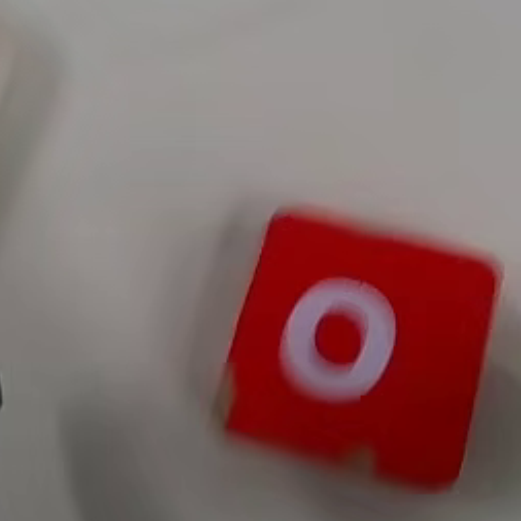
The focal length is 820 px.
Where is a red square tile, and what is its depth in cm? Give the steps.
Position in the image: (365, 324)
Opposite edges: (240, 317), (477, 379)
Span in pixels = √((477 − 240)² + (379 − 317)²) = 245 px
True span ≈ 3.6 cm
Depth = focal length × true span ÷ span in pixels = 820 × 3.6 ÷ 245 = 12.0 cm
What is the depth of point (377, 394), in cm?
11.9
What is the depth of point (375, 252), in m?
0.124
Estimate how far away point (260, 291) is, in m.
0.125
